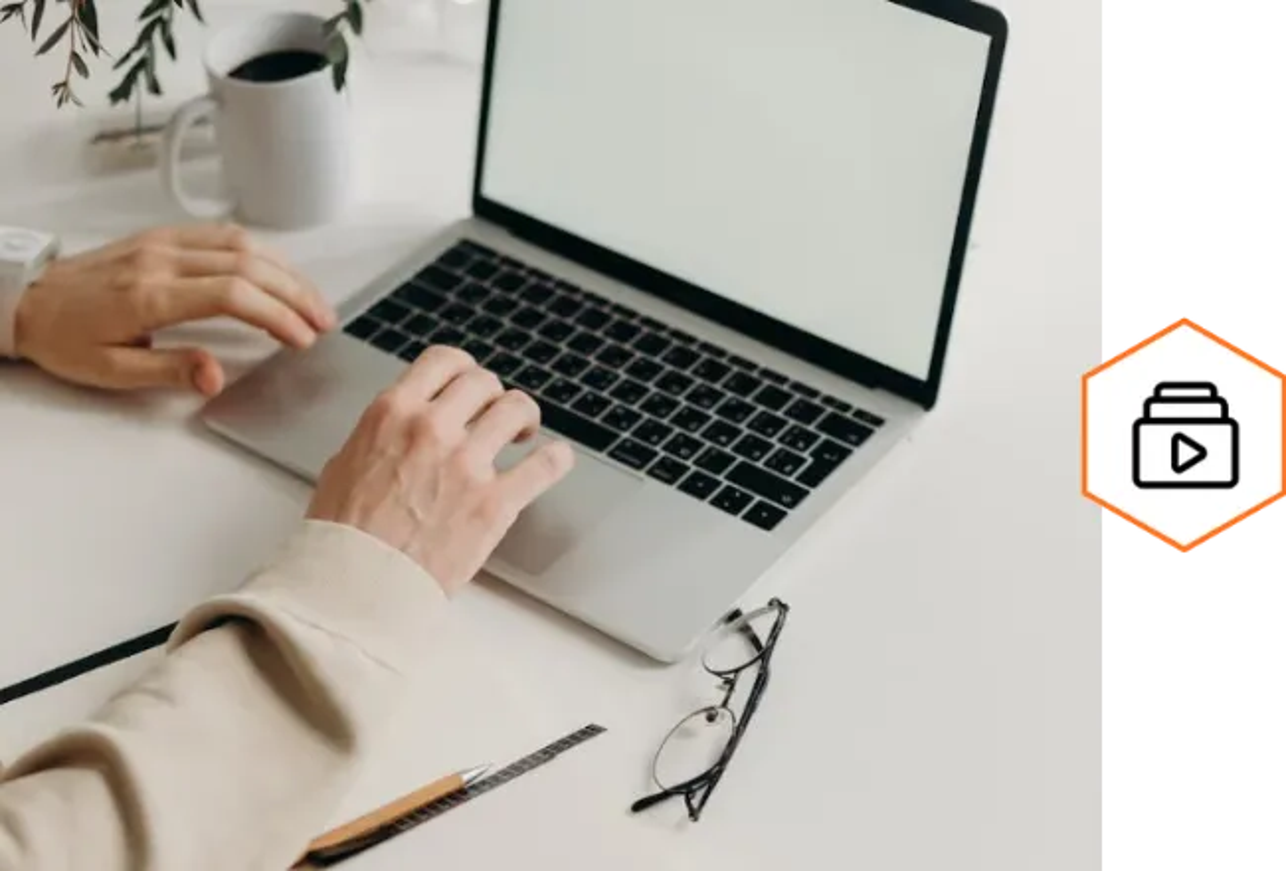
From the lens, the laptop keyboard seen at <626, 381> is about 4 feet away.
Measured in 3D, the distance from the white coffee mug seen at <270, 131> to the keyboard key seen at <766, 485> is 1 foot.
